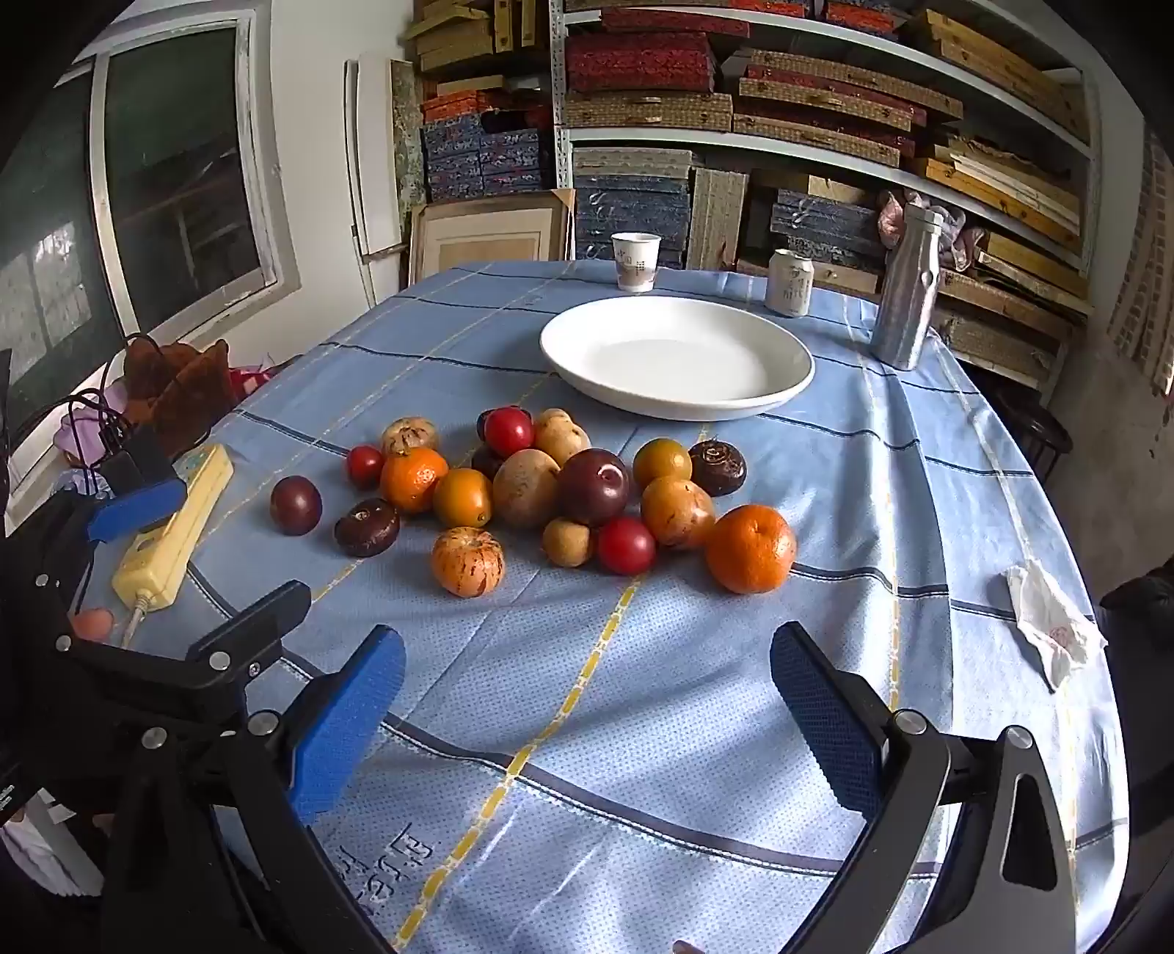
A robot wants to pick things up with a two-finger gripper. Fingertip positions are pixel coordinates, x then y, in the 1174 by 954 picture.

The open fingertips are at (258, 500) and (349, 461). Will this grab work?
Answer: No

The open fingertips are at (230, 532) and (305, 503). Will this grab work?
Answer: No

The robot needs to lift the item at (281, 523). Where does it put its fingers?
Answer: [[260, 526], [338, 503]]

